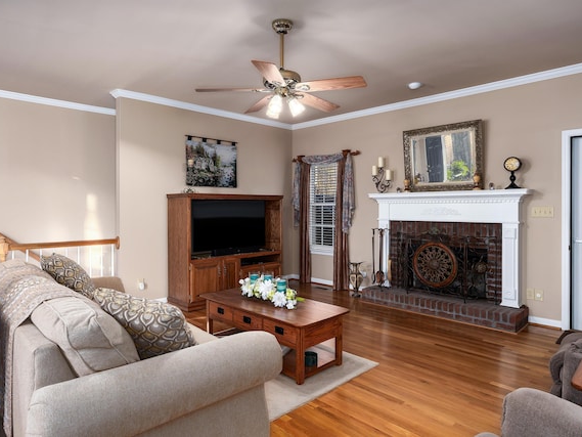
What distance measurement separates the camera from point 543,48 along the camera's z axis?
356 centimetres

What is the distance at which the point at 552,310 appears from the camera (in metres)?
4.28

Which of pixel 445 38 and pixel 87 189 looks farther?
pixel 87 189

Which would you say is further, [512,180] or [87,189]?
[87,189]

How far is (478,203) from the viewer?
4.64 m

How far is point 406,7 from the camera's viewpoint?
2807 millimetres

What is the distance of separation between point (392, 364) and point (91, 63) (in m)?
3.99

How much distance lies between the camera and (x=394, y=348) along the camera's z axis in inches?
144

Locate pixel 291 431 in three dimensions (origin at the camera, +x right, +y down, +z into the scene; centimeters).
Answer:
(0, 127, 231)

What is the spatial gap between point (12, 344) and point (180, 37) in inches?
103

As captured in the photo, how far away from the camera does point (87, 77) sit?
416 cm

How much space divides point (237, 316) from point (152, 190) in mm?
2477

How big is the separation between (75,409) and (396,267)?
15.5 feet

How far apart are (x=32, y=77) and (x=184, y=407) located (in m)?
4.17

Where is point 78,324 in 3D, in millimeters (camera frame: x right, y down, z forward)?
(-829, 414, 1481)

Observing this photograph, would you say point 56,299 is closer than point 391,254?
Yes

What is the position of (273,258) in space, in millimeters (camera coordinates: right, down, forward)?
(-278, 630, 6093)

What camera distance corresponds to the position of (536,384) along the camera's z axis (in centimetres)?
291

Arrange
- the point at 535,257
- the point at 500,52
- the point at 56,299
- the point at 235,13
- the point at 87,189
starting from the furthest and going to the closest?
the point at 87,189 > the point at 535,257 > the point at 500,52 > the point at 235,13 > the point at 56,299

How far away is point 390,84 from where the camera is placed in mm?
4559

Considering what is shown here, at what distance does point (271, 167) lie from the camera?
21.6 ft

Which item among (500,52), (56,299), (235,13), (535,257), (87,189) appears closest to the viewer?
(56,299)

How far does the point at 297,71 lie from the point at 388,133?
81.3 inches
